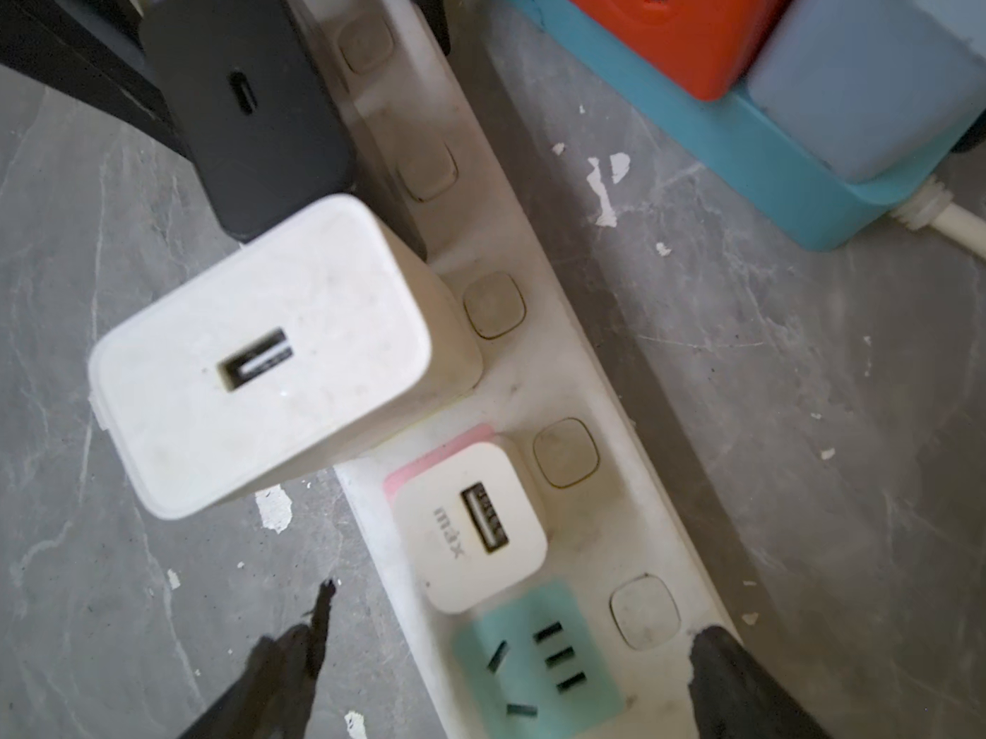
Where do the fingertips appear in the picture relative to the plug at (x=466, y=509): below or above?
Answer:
Below
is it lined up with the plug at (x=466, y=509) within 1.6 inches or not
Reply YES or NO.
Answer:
YES
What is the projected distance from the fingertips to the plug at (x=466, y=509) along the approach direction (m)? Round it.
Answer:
About 0.01 metres
